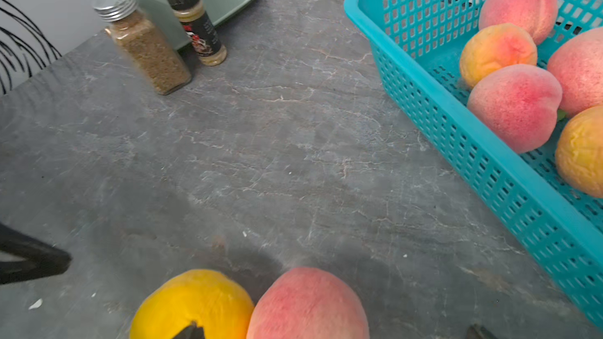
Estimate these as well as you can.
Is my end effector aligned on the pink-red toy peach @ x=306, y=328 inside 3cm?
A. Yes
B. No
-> B
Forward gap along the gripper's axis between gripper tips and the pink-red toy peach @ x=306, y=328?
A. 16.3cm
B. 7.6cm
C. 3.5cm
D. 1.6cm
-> C
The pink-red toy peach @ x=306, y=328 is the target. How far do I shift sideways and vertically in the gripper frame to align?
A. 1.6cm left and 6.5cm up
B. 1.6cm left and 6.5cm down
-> B
